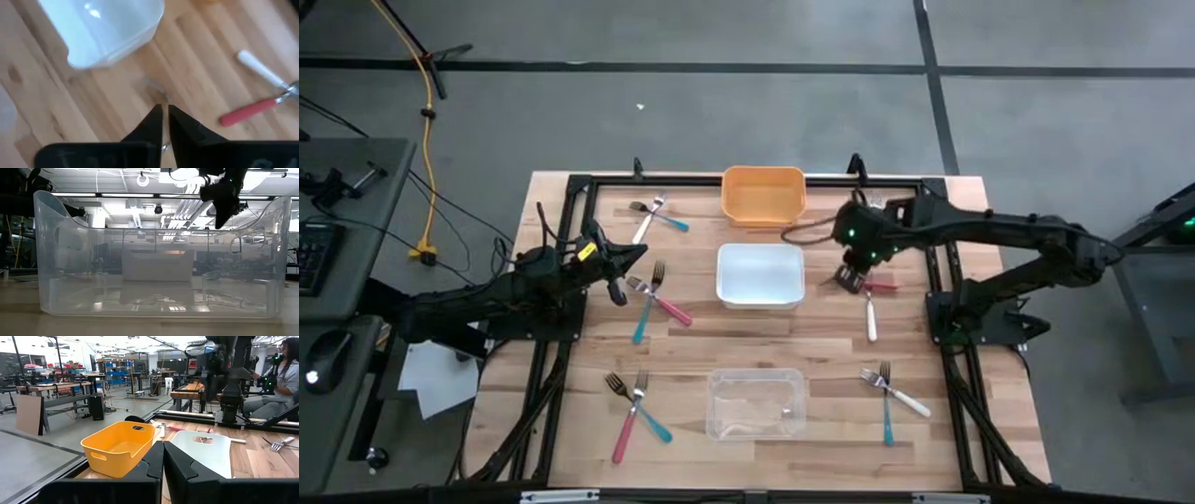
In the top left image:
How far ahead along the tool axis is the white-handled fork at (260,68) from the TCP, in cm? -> Roughly 15.7 cm.
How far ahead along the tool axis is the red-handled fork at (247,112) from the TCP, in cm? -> Roughly 12.9 cm.
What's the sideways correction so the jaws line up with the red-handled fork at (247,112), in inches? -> Best guess: 6.0 in right.
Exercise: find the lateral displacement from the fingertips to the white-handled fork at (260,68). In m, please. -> Something like 0.176 m right.
